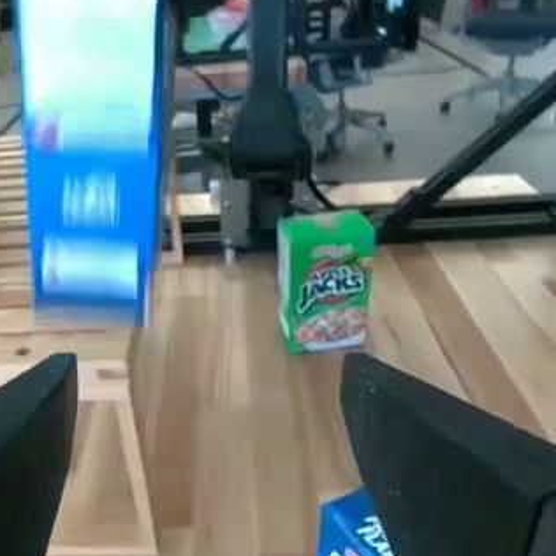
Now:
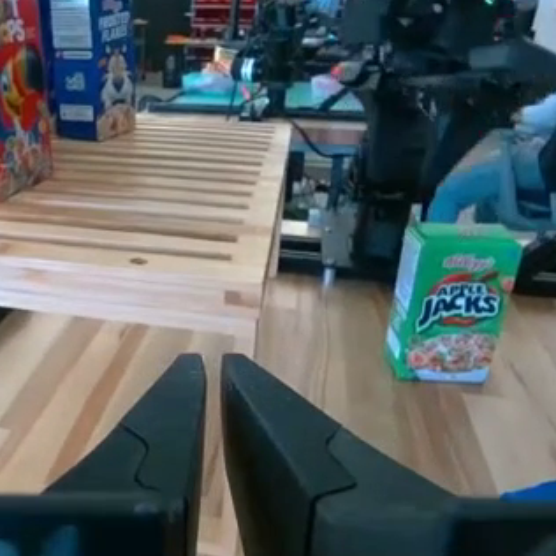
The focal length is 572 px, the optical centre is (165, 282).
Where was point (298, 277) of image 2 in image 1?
[204, 258]
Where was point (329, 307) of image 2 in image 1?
[232, 287]
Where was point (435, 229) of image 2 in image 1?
[301, 224]
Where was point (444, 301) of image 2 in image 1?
[317, 285]
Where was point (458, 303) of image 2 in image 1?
[329, 285]
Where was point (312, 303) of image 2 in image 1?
[217, 286]
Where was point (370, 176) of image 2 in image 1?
[247, 155]
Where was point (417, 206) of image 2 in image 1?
[298, 182]
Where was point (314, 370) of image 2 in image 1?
[220, 358]
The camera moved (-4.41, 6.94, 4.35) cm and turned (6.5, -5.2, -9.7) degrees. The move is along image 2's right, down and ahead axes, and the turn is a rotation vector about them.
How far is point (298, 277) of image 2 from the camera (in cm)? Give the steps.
Same point in image 1: (204, 258)
Lens distortion: small
Without the rotation = (204, 258) rotated by (-6.5, 5.2, 9.7) degrees = (255, 334)
Shift in y = 334 - 277 = 57 px
Pixels from centre = 334 - 282 = 52 px
Depth = (focal length · move down - pixels from centre · move ahead) / shift = (572 · 6.94 - 52 · 4.35) / 57 = (3969.68 - 226.2) / 57 = 3743.48 / 57 = 65.7 cm
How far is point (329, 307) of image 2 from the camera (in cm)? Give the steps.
Same point in image 1: (232, 287)
Lens distortion: small
Without the rotation = (232, 287) rotated by (-6.5, 5.2, 9.7) degrees = (279, 369)
Shift in y = 369 - 307 = 62 px
Pixels from centre = 369 - 282 = 87 px
Depth = (focal length · move down - pixels from centre · move ahead) / shift = (572 · 6.94 - 87 · 4.35) / 62 = (3969.68 - 378.45) / 62 = 3591.23 / 62 = 57.9 cm
